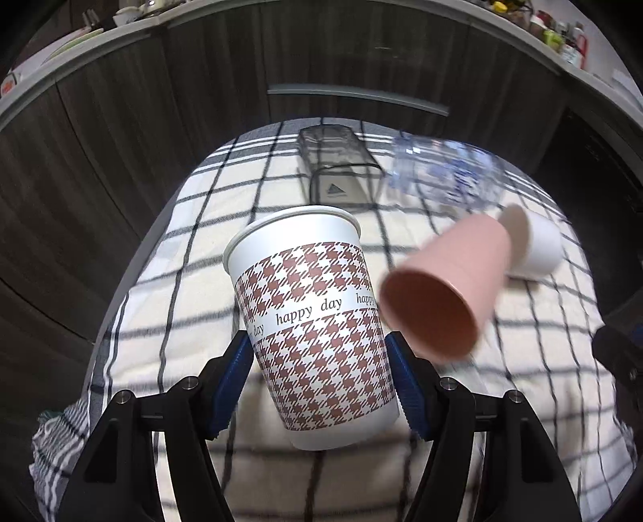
width of the paper cup at [295, 267] in scene (centimetres)	5.2
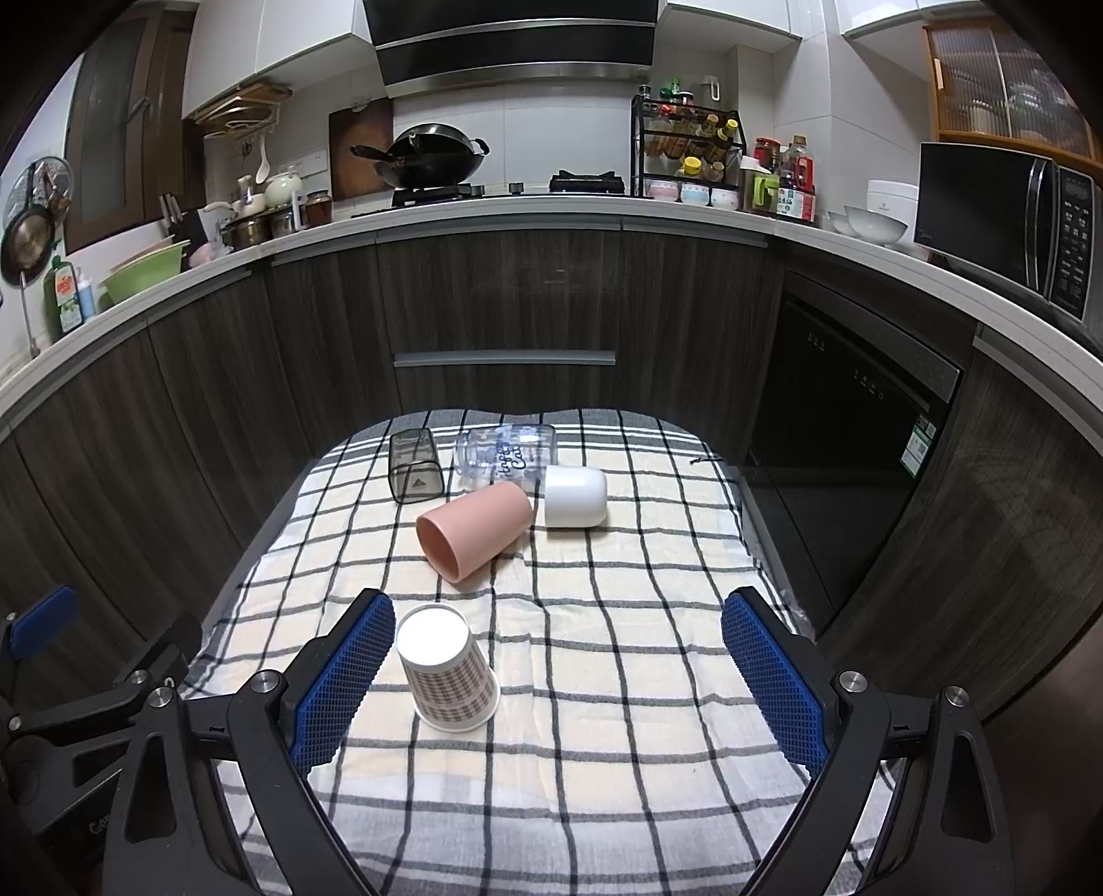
width of the white cup at [576, 493] in scene (centimetres)	6.3
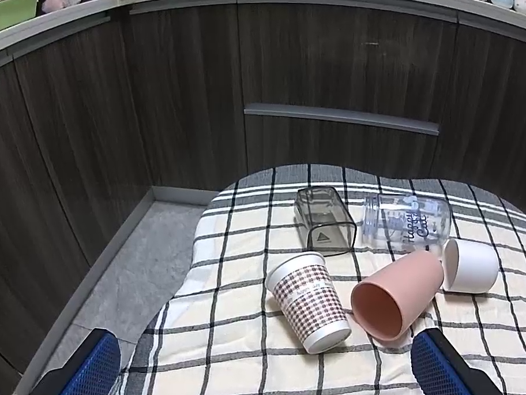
width of the patterned paper cup at [299, 283] in scene (centimetres)	5.7
